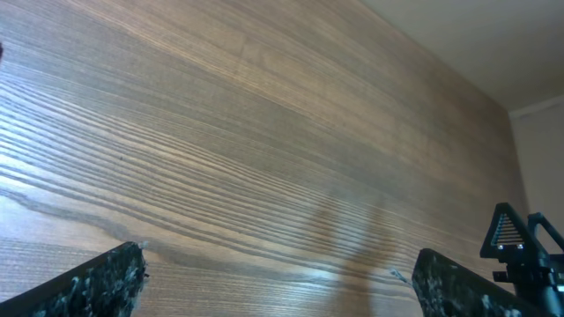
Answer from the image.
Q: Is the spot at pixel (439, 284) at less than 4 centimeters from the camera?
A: No.
